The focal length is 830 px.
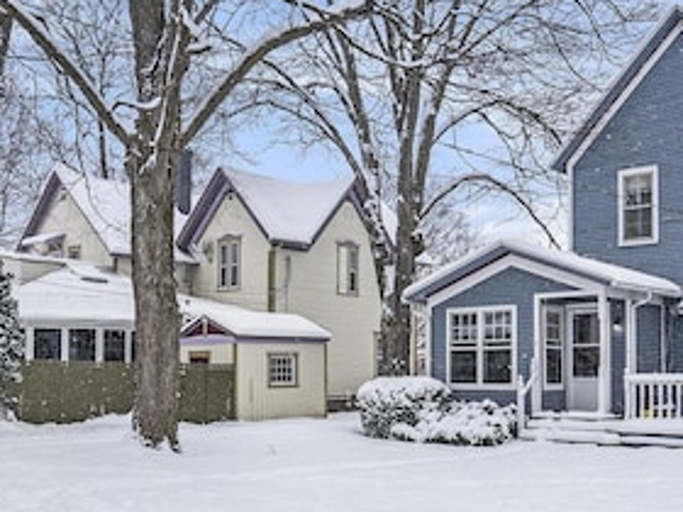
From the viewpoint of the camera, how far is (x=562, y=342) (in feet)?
57.4

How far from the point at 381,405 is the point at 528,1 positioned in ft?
28.9

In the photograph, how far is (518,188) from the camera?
20154 millimetres

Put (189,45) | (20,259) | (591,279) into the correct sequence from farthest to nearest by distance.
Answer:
(20,259)
(591,279)
(189,45)

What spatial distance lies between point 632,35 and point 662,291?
5.55 metres

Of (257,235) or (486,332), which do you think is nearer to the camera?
(486,332)

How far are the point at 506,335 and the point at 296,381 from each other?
26.1 feet

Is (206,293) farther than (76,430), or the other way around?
(206,293)

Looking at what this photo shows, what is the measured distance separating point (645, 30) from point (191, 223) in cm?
1549

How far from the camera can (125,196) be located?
96.7 ft

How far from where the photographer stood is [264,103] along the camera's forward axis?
2063 centimetres

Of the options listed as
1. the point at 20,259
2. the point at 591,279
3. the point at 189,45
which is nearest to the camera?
the point at 189,45

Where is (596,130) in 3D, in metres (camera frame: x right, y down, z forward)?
(5.56, -2.70, 18.25)

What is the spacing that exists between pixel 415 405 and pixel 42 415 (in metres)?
8.94

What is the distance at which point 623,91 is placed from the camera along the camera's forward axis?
712 inches

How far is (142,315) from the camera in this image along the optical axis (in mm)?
12446

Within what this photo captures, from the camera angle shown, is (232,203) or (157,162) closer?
(157,162)

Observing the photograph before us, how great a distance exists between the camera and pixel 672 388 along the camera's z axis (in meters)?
15.7

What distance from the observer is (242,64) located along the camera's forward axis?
1206cm

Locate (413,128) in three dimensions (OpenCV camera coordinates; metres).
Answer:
(1.70, -2.95, 19.78)

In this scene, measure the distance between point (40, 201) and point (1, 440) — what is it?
17.5m

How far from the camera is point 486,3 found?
60.0 ft

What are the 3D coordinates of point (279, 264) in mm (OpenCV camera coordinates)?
(-1890, 314, 25705)
